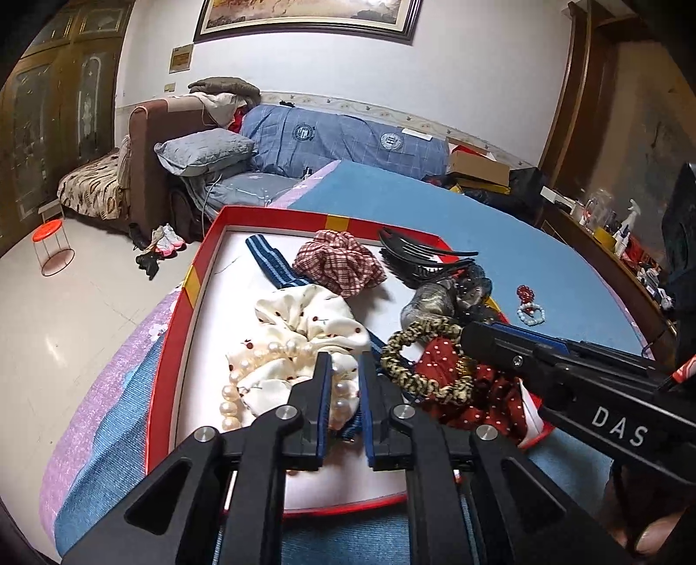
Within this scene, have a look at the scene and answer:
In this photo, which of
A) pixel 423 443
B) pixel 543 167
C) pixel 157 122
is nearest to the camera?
pixel 423 443

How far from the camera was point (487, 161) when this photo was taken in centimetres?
124.9

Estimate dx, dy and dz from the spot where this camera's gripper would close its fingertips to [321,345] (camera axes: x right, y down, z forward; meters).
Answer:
(-0.014, -0.004, 0.020)

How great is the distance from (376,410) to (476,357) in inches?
2.96

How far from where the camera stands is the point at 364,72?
1.485 meters

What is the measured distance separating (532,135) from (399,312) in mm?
2162

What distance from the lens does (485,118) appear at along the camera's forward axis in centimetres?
146.7

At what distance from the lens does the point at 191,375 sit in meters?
0.144

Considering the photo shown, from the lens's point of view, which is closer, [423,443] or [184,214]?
[423,443]

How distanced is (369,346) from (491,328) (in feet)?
0.244

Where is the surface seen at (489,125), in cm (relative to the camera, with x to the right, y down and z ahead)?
(105.3, -122.3, 149.2)

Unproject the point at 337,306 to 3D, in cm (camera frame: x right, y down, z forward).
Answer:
(-0.6, 1.0, 17.1)

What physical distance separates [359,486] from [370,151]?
1.762 metres

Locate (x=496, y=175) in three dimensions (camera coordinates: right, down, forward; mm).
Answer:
(861, -663, 1260)

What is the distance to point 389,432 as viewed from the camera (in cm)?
7.5

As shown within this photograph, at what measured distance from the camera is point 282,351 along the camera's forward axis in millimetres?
143

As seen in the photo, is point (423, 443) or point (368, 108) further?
point (368, 108)

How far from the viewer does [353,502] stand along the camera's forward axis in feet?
0.345

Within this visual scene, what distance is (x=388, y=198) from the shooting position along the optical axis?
0.491m

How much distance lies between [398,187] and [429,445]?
0.583m

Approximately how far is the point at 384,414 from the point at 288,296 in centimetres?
11.1

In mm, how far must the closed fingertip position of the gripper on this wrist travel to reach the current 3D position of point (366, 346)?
32

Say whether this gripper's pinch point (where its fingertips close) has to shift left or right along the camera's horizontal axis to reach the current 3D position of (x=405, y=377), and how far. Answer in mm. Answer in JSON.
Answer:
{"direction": "right", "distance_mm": 33}

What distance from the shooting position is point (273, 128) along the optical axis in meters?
1.590

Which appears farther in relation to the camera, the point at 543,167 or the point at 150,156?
the point at 543,167

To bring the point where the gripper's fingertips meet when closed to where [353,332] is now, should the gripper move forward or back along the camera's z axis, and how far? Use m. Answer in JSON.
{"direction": "forward", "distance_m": 0.032}

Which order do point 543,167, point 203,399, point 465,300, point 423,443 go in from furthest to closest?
1. point 543,167
2. point 465,300
3. point 203,399
4. point 423,443
